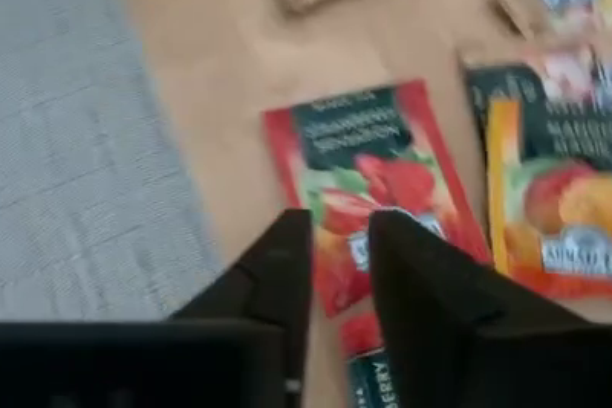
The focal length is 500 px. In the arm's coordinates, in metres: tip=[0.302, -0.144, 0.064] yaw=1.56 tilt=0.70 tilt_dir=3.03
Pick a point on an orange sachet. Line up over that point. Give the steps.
Orange sachet: at (580, 202)
Where the gripper would land: (304, 254)
Error right in the image ≈ 0.101 m
Error up in the image ≈ 0.019 m
Image right, in the arm's axes = (cos(yaw), sin(yaw)) = (cos(1.56), sin(1.56)) = (0.011, 1.000)
Image up, in the arm's axes = (-sin(yaw), cos(yaw)) = (-1.000, 0.011)
Move = error right × image right + error up × image up = 0.101 × (0.011, 1.000) + 0.019 × (-1.000, 0.011) = (-0.018, 0.101) m
Target = tip + move = (0.302, -0.144) + (-0.018, 0.101) = (0.284, -0.043) m
Length of the move = √((-0.018)² + 0.101²) = 0.103 m
Already lined up (within 0.02 m)? 0.103 ≥ 0.02, so no
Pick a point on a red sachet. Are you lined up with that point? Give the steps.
Red sachet: at (374, 181)
Where the gripper would land: (304, 254)
Error right in the image ≈ 0.026 m
Error up in the image ≈ 0.026 m
Image right, in the arm's axes = (cos(yaw), sin(yaw)) = (cos(1.56), sin(1.56)) = (0.011, 1.000)
Image up, in the arm's axes = (-sin(yaw), cos(yaw)) = (-1.000, 0.011)
Move = error right × image right + error up × image up = 0.026 × (0.011, 1.000) + 0.026 × (-1.000, 0.011) = (-0.026, 0.026) m
Target = tip + move = (0.302, -0.144) + (-0.026, 0.026) = (0.276, -0.118) m
Length of the move = √((-0.026)² + 0.026²) = 0.037 m
Lined up (within 0.02 m)? 0.037 ≥ 0.02, so no
